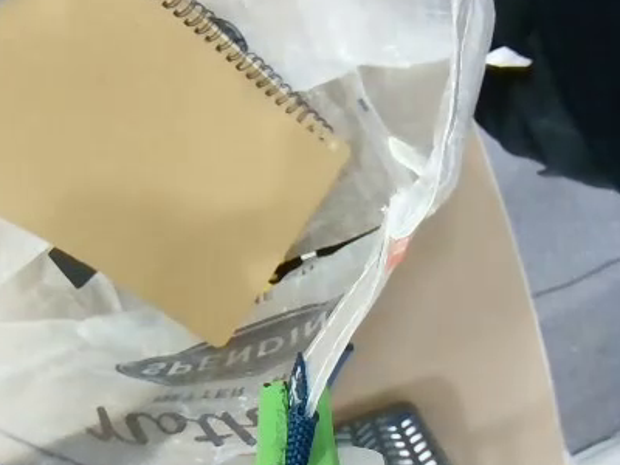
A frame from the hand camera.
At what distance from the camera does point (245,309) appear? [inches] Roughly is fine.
13 inches

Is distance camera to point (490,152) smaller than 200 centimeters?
yes

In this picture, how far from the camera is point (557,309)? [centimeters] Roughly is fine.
143 centimeters

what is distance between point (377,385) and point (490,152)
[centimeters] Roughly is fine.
105 centimeters

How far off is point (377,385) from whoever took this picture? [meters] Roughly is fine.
0.42 meters

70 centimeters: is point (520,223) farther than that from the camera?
yes

